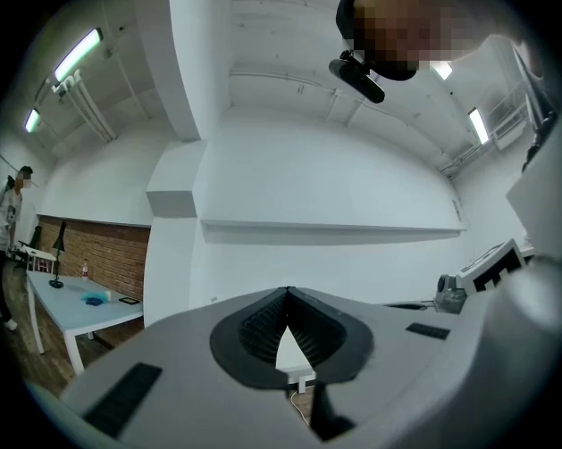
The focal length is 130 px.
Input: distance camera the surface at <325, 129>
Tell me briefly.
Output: The camera is 148 cm from the surface at <325, 129>.
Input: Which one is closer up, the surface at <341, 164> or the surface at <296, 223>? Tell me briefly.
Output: The surface at <296, 223>.
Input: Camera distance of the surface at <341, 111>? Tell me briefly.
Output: I'd estimate 144 cm.
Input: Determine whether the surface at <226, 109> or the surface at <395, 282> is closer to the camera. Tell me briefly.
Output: That's the surface at <395, 282>.
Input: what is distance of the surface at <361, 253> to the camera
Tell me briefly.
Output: 118 cm or so.
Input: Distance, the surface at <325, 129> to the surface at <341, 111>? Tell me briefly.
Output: ~45 cm
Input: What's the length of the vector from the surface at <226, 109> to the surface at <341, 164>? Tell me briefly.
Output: Estimated: 157 cm.
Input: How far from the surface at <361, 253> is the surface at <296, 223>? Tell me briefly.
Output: It's about 74 cm.
